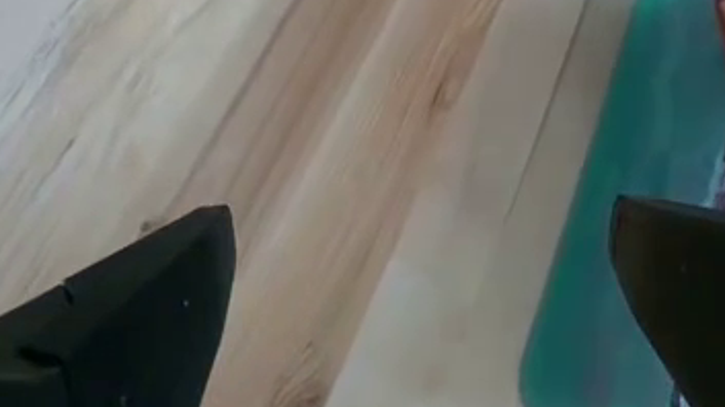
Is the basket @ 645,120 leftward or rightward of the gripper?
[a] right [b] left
a
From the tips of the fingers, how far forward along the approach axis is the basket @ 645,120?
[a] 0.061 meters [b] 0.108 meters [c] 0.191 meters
c
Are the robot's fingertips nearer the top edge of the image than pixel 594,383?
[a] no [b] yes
b
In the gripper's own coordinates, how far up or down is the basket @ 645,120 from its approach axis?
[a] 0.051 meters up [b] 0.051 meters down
b
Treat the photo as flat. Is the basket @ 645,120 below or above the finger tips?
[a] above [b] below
a
